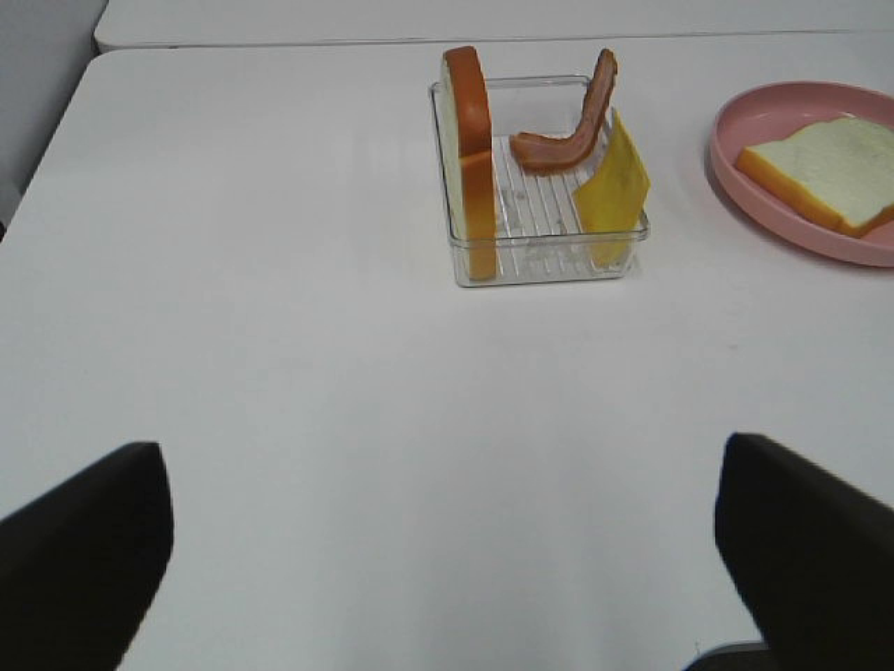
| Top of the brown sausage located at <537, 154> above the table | 82mm |
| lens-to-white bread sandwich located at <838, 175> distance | 523mm |
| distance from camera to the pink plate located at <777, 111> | 606mm |
